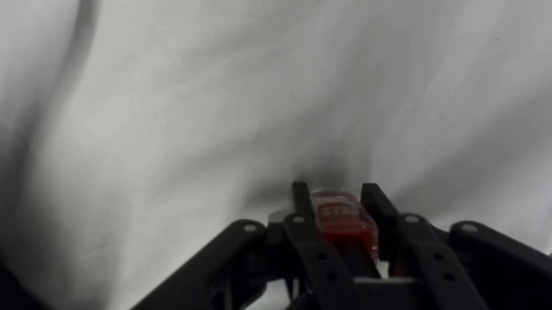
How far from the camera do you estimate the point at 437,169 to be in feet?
0.584

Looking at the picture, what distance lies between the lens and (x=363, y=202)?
0.166 m

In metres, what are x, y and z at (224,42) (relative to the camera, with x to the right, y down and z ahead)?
(-0.026, -0.056, 0.165)

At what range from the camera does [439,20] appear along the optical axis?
163 millimetres

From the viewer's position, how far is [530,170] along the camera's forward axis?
0.178 m

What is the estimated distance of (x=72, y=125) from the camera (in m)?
0.174

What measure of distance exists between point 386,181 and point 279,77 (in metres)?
0.079

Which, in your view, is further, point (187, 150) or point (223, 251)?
point (187, 150)

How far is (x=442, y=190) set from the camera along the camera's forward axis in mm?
180

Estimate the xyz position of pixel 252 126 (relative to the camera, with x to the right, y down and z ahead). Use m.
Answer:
(-0.012, -0.015, 0.174)

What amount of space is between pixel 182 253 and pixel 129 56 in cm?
10.9

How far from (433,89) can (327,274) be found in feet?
0.403

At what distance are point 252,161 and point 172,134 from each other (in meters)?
0.044

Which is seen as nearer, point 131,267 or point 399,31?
point 399,31

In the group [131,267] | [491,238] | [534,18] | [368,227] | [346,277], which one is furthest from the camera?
[131,267]

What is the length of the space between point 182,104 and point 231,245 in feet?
0.297

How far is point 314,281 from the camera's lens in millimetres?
86

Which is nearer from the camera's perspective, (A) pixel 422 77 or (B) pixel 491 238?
(B) pixel 491 238

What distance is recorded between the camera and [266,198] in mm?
181

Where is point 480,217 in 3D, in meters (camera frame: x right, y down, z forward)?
(0.112, 0.034, 0.183)

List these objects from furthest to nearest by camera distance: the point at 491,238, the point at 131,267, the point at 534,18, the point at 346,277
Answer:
the point at 131,267 → the point at 534,18 → the point at 491,238 → the point at 346,277

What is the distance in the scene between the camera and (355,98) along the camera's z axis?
171 millimetres

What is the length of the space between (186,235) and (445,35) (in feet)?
0.558
